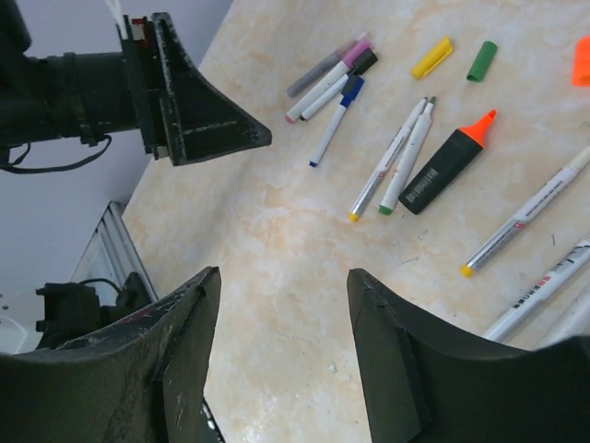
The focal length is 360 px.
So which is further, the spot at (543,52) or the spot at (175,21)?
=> the spot at (175,21)
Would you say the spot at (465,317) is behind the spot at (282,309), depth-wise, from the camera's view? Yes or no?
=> no
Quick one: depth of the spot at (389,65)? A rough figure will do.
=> about 36 cm
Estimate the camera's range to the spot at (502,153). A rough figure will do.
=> about 28 cm
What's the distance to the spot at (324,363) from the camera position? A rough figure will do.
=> about 34 cm
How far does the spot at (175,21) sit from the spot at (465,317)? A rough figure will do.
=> about 64 cm
